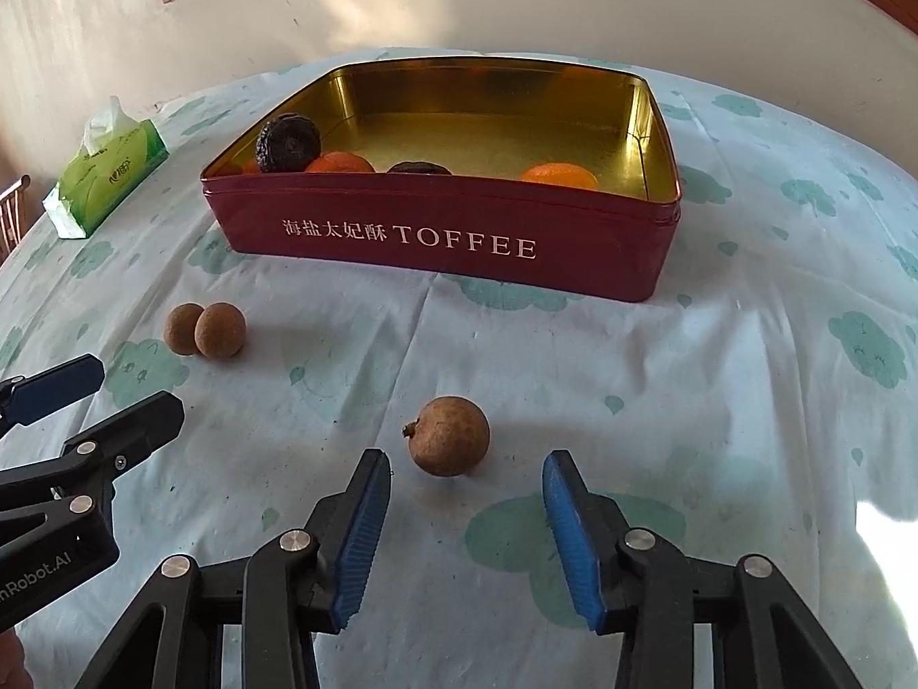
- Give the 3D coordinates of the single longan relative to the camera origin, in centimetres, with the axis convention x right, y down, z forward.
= [-0.5, 2.4, 11.9]
